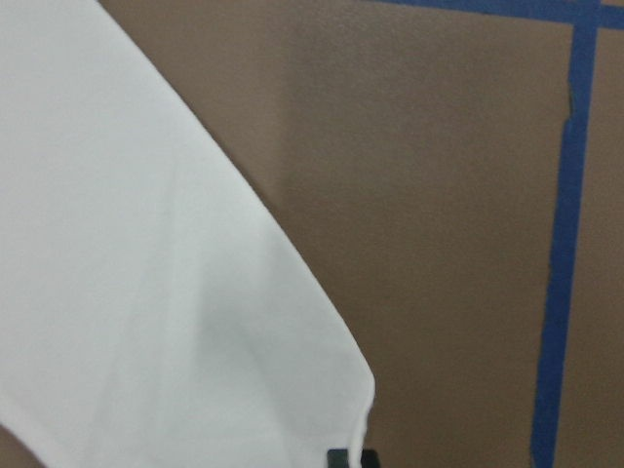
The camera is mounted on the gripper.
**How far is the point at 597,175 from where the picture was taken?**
7.2 inches or so.

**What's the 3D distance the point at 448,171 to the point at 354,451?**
roughly 4.6 inches

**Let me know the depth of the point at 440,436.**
The depth is 7.0 inches.

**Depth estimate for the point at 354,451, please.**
Depth: 6.7 inches.

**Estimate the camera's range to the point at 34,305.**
Roughly 7.4 inches.

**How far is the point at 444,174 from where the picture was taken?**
About 7.3 inches from the camera.

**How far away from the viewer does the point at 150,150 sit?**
I'd estimate 7.5 inches.

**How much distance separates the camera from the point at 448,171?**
Roughly 7.3 inches.

